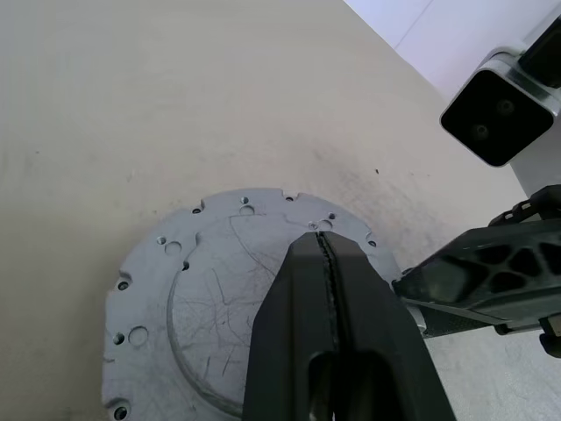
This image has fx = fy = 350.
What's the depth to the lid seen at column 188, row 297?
I'd estimate 0.10 m.
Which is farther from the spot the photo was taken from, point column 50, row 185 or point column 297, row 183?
Point column 297, row 183.
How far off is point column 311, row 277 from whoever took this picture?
Somewhere near 0.07 m.
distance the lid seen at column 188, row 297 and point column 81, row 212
Roughly 0.07 m.
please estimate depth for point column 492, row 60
Somewhere near 0.14 m.
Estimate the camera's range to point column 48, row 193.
Somewhere near 0.13 m.
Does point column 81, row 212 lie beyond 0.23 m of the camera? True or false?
False
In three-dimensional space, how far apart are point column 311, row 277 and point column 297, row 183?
They're about 0.15 m apart.
